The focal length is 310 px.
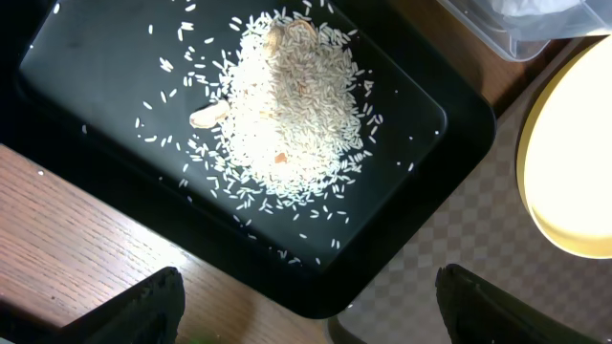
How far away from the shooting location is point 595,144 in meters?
0.246

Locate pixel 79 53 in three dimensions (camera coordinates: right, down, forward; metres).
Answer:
(-0.140, -0.073, 0.188)

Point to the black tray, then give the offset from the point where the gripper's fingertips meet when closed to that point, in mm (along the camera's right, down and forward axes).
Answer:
[82,81], offset (-141, -91, 98)

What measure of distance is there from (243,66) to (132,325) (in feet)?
0.544

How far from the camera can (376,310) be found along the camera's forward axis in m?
0.270

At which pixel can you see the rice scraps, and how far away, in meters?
[286, 105], 0.209 meters

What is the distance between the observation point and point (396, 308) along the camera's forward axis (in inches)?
10.71

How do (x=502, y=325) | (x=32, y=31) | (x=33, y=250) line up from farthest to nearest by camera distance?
1. (x=33, y=250)
2. (x=32, y=31)
3. (x=502, y=325)

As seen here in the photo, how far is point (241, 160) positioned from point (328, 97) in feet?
0.242

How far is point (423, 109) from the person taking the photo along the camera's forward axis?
223 mm

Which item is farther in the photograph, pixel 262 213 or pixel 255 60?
pixel 262 213

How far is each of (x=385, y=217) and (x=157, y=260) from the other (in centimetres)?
17.9

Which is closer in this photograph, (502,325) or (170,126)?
(502,325)

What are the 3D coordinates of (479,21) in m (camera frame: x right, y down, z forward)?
(0.115, -0.102, 0.207)

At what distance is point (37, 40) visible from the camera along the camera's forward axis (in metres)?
0.184

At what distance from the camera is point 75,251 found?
8.98 inches

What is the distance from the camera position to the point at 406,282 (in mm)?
265

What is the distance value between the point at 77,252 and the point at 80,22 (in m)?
0.160

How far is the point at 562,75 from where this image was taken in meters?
0.219
